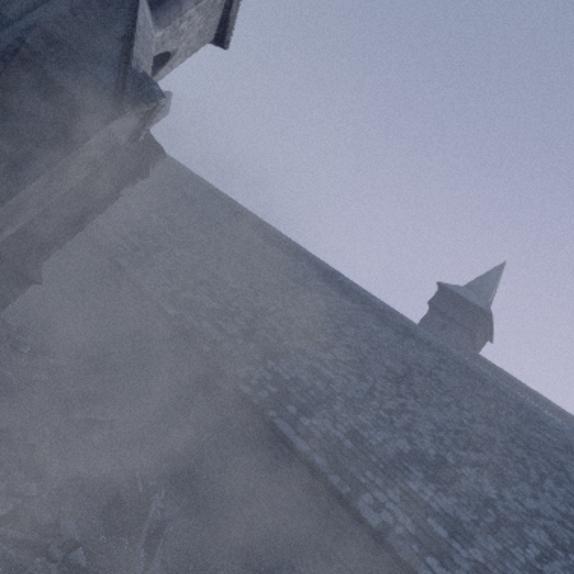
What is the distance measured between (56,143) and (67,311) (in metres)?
14.1

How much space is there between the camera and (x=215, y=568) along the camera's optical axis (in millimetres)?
10404

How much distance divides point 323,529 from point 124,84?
10.3 metres

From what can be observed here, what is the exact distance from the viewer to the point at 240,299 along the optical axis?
741 inches

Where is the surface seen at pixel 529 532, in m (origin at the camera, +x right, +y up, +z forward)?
(6.09, -6.05, 11.93)

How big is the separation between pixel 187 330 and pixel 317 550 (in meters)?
7.44

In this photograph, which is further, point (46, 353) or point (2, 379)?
point (46, 353)

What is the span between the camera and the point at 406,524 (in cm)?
1149

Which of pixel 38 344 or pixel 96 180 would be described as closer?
pixel 96 180

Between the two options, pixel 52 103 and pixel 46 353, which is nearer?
pixel 52 103

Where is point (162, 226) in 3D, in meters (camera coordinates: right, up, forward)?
(-5.35, 2.86, 22.80)

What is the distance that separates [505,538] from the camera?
11.7 m

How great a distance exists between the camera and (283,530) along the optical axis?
12197mm

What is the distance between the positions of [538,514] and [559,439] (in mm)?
4099

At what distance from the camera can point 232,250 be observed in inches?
892

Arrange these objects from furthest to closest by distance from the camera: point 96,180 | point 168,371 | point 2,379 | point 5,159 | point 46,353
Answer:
point 168,371
point 46,353
point 2,379
point 96,180
point 5,159

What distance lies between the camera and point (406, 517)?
38.3ft

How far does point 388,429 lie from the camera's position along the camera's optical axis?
14140 mm

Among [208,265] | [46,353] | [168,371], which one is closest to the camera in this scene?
[46,353]

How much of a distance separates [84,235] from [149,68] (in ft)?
50.7

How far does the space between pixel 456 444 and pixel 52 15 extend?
13.8 m

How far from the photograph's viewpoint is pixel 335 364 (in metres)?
16.4

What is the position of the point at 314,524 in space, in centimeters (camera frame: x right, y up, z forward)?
(77, -545, 1198)
